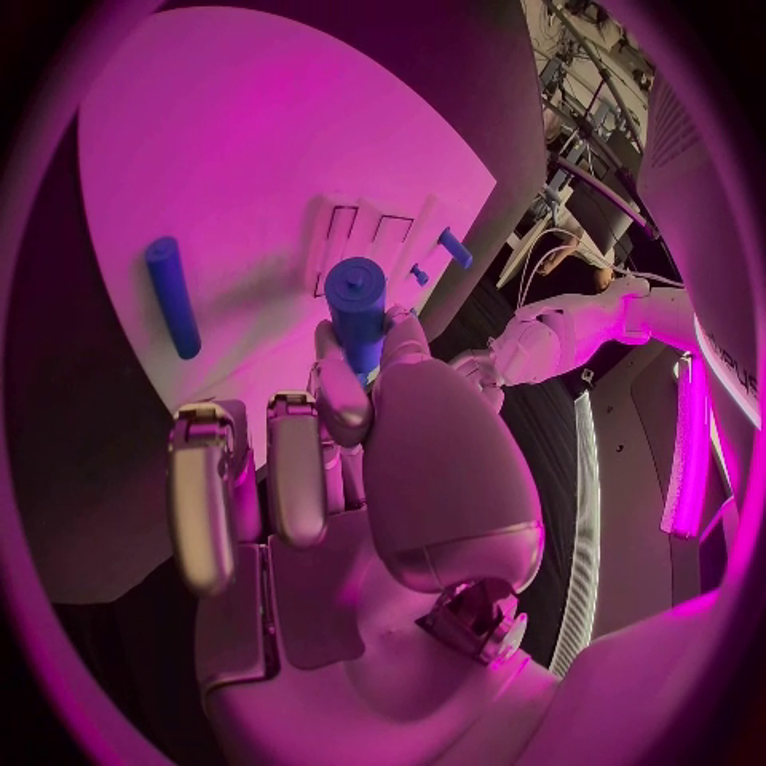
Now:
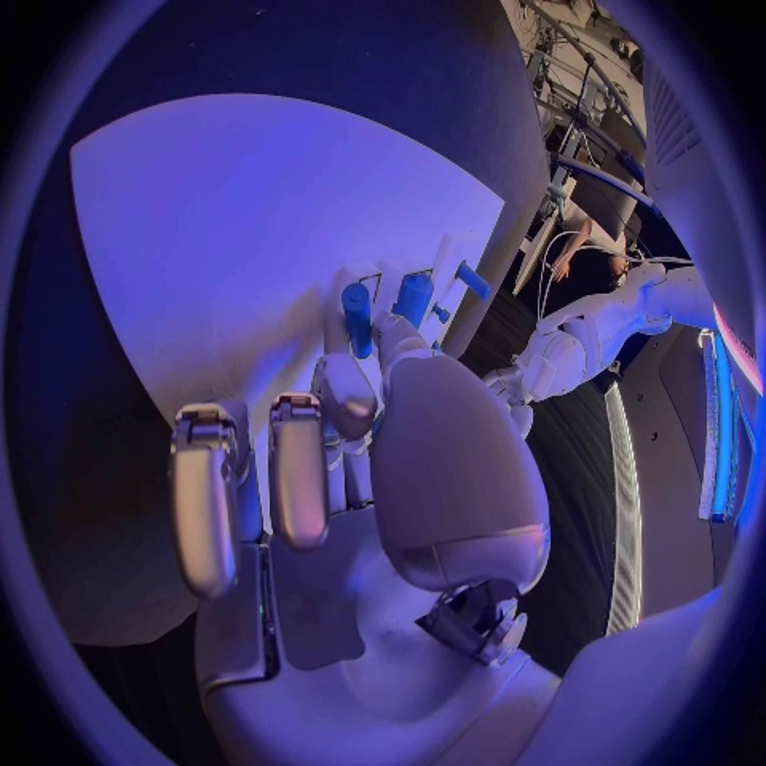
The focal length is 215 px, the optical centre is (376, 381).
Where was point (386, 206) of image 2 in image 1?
[373, 145]
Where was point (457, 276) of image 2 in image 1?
[440, 242]
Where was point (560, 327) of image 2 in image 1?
[539, 318]
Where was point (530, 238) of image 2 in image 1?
[519, 235]
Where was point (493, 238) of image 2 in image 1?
[481, 217]
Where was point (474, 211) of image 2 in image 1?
[464, 180]
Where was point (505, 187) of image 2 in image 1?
[498, 167]
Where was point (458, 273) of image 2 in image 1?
[442, 239]
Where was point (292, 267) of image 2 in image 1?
[270, 181]
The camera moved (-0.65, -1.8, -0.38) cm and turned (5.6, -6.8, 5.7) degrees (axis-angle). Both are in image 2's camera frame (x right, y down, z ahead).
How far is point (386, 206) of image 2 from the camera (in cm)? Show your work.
Match in image 1: (373, 145)
Lens distortion: too large to triangulate
Depth ≈ 11.2 cm
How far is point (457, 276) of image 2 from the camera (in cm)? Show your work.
Match in image 1: (440, 242)
Lens distortion: too large to triangulate
Depth ≈ 23.5 cm
